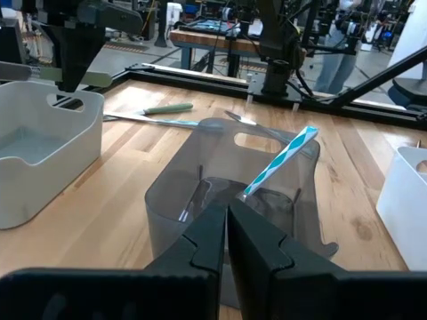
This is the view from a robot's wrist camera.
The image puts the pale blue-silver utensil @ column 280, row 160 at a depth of 31 cm.
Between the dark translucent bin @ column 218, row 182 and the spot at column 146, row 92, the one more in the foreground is the dark translucent bin @ column 218, row 182.
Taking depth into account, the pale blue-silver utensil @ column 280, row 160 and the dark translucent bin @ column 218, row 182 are 10 cm apart.
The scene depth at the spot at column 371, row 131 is 61 cm.
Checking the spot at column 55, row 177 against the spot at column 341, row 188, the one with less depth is the spot at column 55, row 177.
